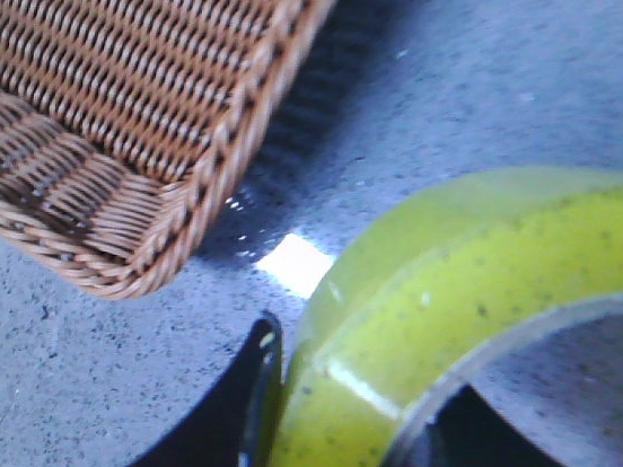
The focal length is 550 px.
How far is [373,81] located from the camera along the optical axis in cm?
25.0

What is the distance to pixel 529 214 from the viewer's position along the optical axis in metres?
0.070

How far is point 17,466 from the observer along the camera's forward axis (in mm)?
304

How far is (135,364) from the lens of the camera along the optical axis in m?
0.284

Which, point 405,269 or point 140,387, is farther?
point 140,387

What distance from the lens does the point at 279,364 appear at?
0.098m

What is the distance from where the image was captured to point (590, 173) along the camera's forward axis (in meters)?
0.073

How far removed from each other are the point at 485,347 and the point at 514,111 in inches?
7.47

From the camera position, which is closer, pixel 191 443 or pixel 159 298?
pixel 191 443

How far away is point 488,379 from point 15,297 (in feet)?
0.794

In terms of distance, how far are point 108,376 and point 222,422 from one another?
231 millimetres

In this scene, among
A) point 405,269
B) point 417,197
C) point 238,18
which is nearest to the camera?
point 405,269

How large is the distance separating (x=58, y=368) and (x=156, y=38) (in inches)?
6.89

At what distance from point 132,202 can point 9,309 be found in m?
0.109

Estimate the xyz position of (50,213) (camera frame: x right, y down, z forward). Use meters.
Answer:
(-0.106, -0.008, 0.229)

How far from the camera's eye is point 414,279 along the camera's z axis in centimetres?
7.2

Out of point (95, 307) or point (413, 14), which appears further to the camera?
point (95, 307)

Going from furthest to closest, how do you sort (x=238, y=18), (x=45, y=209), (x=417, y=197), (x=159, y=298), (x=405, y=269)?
(x=159, y=298) → (x=238, y=18) → (x=45, y=209) → (x=417, y=197) → (x=405, y=269)

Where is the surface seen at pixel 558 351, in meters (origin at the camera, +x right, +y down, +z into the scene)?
(0.104, 0.050, 0.234)

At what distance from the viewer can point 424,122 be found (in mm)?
245

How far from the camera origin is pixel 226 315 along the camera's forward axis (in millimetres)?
271

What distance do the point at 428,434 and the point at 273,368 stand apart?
30 mm

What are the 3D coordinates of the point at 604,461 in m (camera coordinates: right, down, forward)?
(0.120, 0.094, 0.230)
